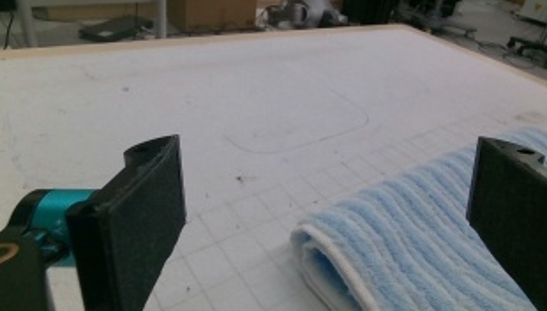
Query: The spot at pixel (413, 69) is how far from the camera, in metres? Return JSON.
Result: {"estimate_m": 0.494}
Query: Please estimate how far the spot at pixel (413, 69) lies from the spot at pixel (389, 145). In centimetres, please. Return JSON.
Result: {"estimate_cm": 22.0}
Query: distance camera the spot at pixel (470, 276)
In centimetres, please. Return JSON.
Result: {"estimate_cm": 21.1}
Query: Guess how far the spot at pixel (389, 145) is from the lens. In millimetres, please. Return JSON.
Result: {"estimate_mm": 321}
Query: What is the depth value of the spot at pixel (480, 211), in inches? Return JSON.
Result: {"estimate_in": 3.8}
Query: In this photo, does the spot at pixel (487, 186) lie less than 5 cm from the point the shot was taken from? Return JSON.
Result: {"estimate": false}
